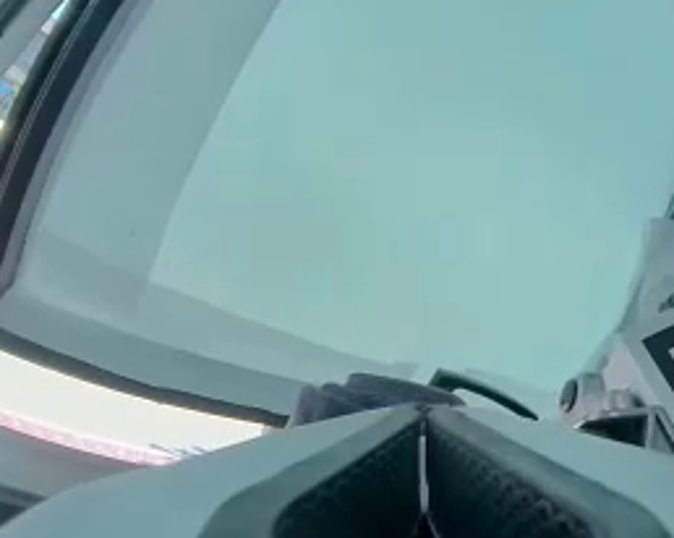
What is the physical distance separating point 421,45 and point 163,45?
0.676 ft

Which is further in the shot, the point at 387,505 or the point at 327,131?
the point at 327,131

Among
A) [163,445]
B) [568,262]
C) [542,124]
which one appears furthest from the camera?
[568,262]

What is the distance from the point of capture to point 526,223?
410 millimetres

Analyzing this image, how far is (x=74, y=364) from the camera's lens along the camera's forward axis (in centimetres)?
24.7

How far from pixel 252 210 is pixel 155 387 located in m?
0.14

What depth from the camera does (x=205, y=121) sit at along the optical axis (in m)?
0.27

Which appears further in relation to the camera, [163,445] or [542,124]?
[542,124]

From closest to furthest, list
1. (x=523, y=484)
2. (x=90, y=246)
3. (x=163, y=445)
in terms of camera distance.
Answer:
1. (x=523, y=484)
2. (x=90, y=246)
3. (x=163, y=445)

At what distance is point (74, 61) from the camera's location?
0.19 m

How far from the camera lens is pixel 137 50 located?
234 mm

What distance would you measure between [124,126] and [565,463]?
0.966ft

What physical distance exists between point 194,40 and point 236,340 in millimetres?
231

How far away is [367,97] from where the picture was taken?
30.2 cm

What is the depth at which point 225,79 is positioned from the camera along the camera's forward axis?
0.26 metres

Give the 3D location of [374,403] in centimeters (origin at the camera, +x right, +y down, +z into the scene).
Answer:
(1.6, 6.3, 18.2)

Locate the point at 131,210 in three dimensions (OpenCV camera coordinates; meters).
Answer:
(-0.145, -0.038, 0.270)

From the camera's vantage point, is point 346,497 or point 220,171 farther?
point 220,171

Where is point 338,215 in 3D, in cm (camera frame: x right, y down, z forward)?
(0.0, -4.4, 32.8)

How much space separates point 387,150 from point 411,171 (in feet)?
0.10

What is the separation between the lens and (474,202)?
37.4cm

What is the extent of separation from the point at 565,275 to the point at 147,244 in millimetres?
478

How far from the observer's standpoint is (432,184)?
0.35 m
